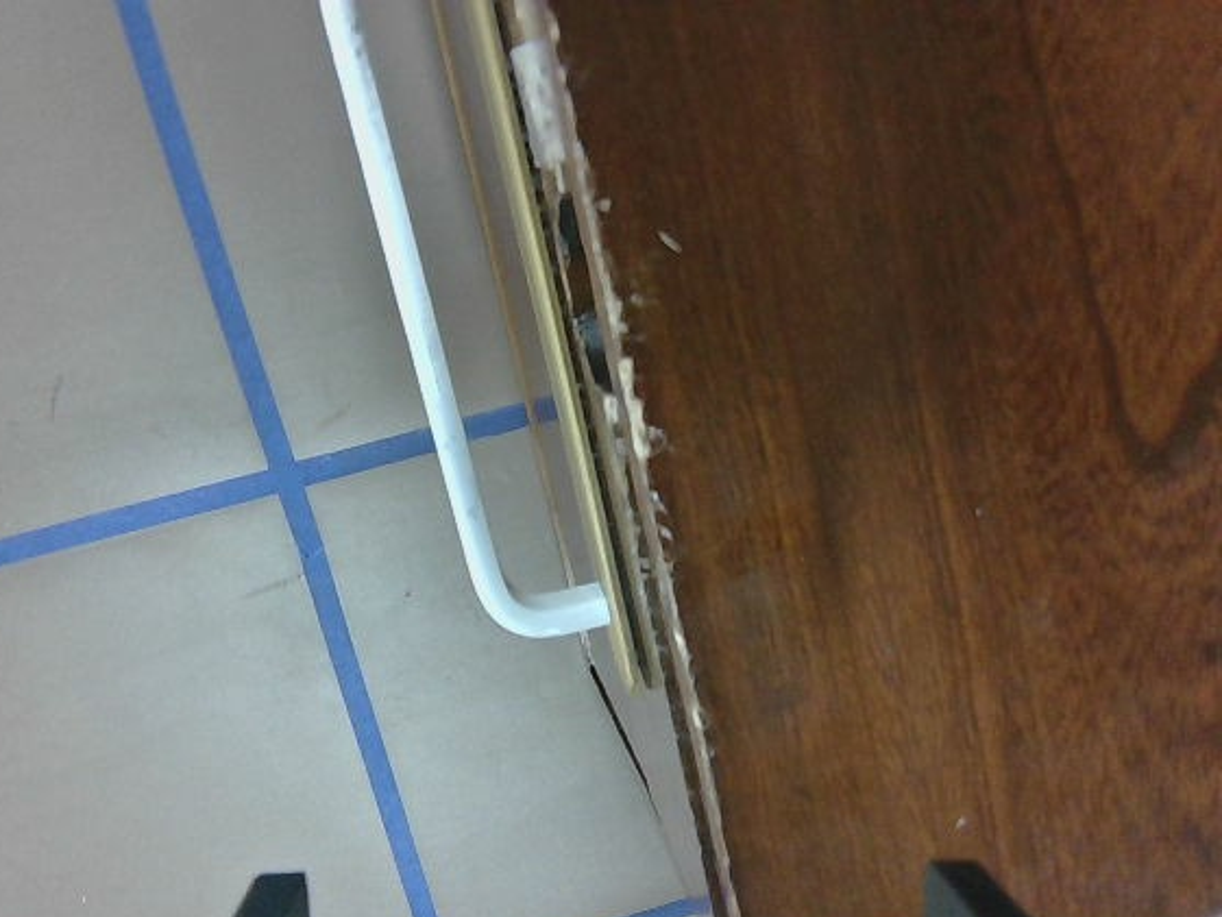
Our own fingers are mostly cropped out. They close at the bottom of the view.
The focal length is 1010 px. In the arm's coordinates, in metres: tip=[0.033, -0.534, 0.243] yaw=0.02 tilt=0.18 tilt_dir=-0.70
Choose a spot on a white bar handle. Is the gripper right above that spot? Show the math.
White bar handle: at (565, 610)
Where the gripper would land: (480, 531)
Error right in the image ≈ 0.008 m
Error up in the image ≈ 0.017 m (measured in the arm's xy plane; from this camera angle, the point appears below the landing spot)
Image right, in the arm's axes = (cos(yaw), sin(yaw)) = (cos(0.02), sin(0.02)) = (1.000, 0.020)
Image up, in the arm's axes = (-sin(yaw), cos(yaw)) = (-0.020, 1.000)
Move = error right × image right + error up × image up = 0.008 × (1.000, 0.020) + 0.017 × (-0.020, 1.000) = (0.008, 0.017) m
Target = tip + move = (0.033, -0.534) + (0.008, 0.017) = (0.041, -0.517) m
Length of the move = √(0.008² + 0.017²) = 0.019 m
Lined up (within 0.02 m)? 0.019 < 0.02, so yes
